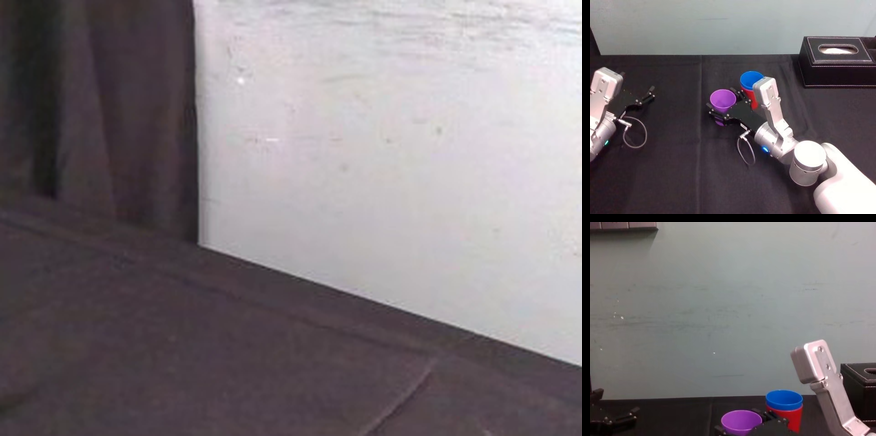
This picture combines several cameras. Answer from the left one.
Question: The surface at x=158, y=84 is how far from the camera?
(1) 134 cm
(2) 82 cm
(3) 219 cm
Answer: 2

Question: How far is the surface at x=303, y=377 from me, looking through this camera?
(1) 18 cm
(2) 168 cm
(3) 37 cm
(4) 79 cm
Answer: 3

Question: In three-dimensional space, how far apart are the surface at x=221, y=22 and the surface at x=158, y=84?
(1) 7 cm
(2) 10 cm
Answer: 2

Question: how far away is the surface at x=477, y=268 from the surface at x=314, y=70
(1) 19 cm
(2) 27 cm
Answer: 2

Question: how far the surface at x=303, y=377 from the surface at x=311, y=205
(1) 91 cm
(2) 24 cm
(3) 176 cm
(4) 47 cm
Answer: 4

